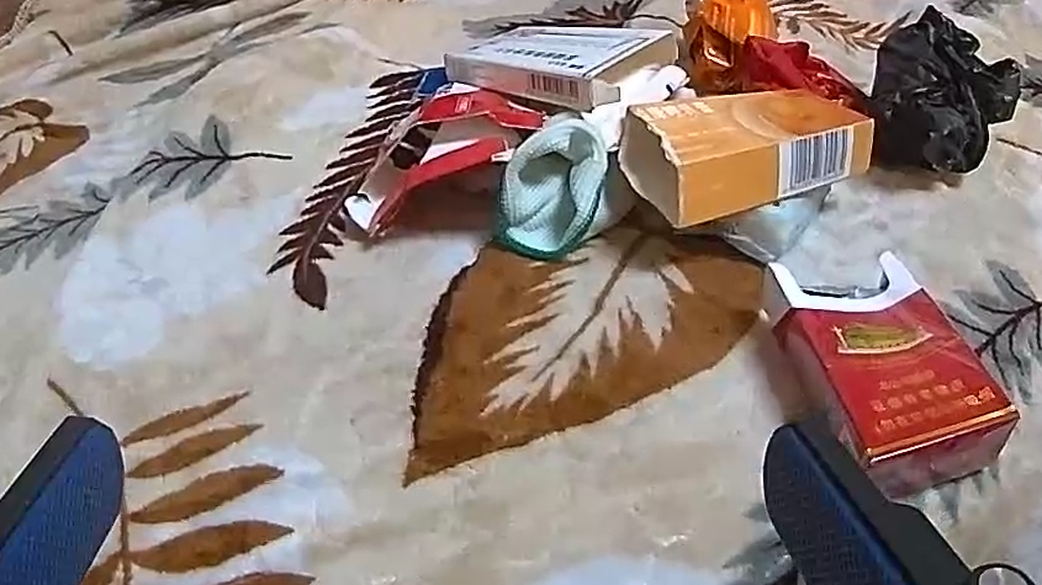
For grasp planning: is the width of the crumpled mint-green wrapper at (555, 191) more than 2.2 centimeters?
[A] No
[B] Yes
B

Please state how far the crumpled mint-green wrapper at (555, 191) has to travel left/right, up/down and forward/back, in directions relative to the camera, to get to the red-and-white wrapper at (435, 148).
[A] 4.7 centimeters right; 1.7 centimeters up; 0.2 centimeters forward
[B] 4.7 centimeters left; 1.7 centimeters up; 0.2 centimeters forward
B

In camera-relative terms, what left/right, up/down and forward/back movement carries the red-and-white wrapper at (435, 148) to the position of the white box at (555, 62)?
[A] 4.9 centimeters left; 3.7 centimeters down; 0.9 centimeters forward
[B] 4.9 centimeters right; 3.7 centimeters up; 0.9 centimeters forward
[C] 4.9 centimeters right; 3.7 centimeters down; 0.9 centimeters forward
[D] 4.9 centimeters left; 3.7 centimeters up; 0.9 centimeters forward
B

